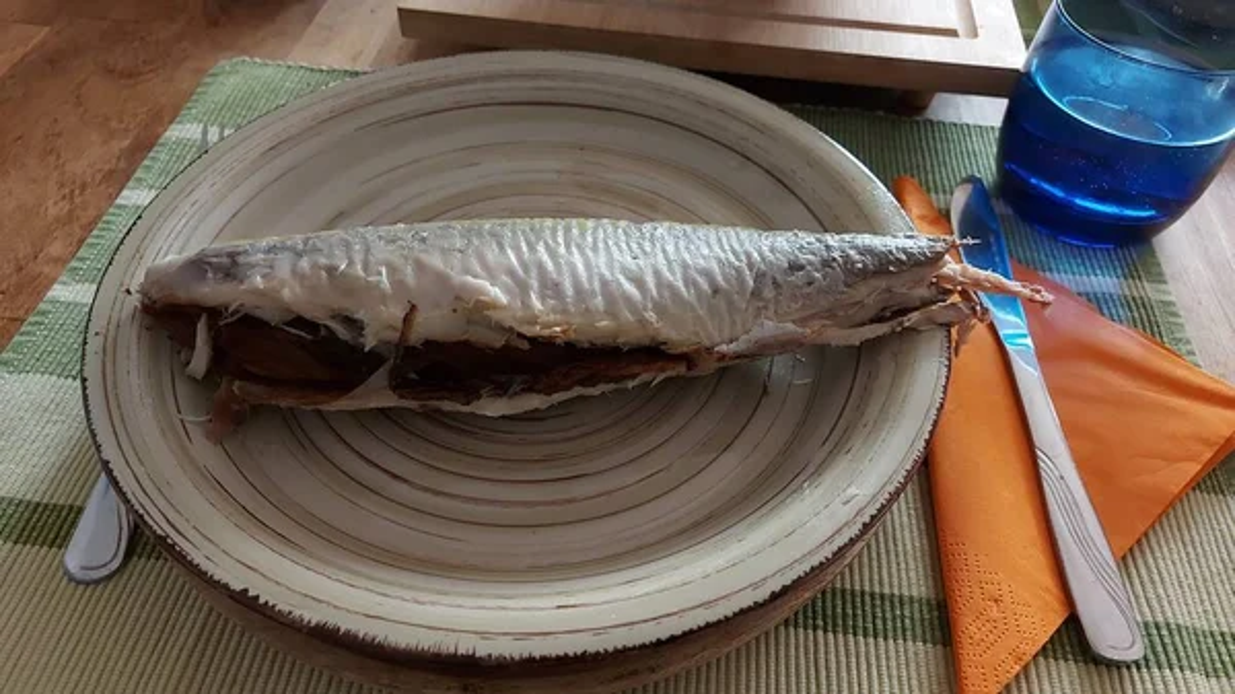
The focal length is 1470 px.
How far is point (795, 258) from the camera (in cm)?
47.1
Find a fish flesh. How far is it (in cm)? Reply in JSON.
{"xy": [534, 305], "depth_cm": 44.9}
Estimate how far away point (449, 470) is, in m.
0.452
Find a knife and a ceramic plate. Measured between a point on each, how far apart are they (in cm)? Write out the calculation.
Knife: pixel (1050, 447), depth ≈ 49.5 cm
Ceramic plate: pixel (530, 478), depth ≈ 45.1 cm
Offset in the image plane ≈ 17.3 cm
Depth offset = 49.5 − 45.1 = 4.4 cm
Total distance = √(offset in the image plane² + depth offset²) = √(17.3² + 4.4²) = 17.9 cm
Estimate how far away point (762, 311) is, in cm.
46.7
